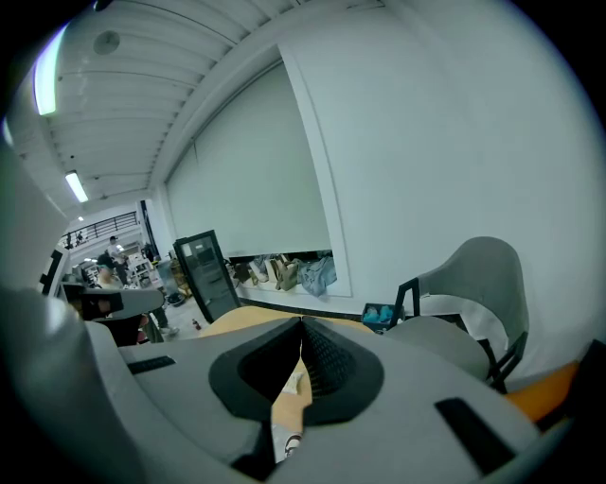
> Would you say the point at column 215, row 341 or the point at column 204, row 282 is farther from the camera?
point at column 204, row 282
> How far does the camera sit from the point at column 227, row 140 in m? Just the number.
1.33
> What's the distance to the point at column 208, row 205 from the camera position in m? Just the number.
1.80
